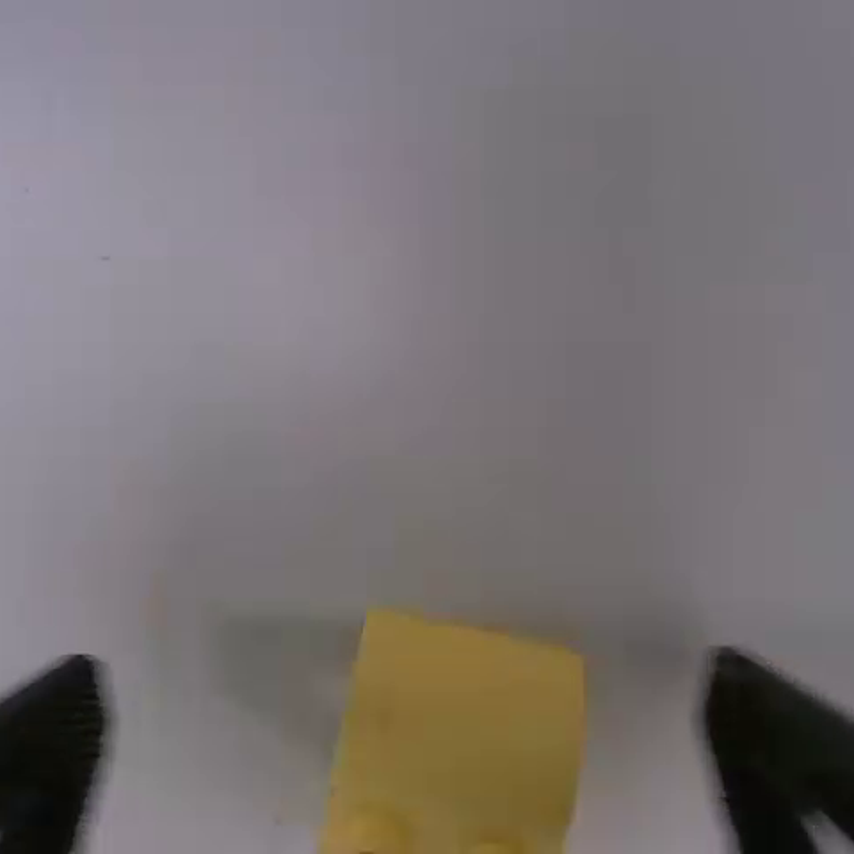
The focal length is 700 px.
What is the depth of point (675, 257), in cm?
8.4
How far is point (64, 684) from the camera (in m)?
0.086
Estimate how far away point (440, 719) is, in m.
0.087
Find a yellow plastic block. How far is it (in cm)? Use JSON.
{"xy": [463, 719], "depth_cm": 8.7}
